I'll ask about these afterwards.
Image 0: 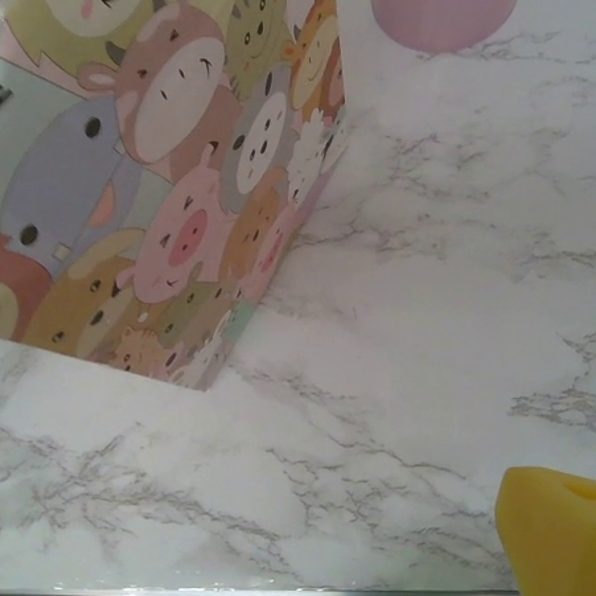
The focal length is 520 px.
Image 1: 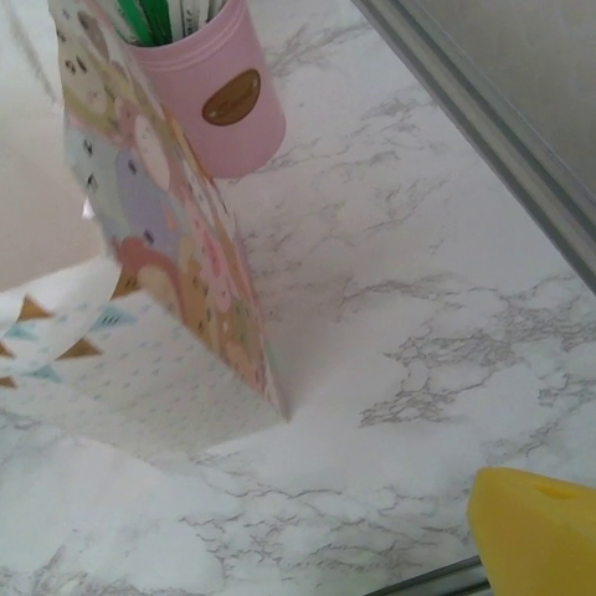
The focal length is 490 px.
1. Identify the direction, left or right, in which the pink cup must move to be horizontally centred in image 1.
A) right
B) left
A)
